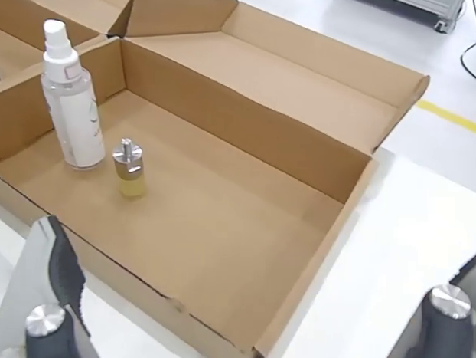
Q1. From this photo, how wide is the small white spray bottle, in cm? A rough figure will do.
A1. 4 cm

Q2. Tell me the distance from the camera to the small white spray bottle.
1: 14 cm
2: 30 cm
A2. 2

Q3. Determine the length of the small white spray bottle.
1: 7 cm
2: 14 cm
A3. 2

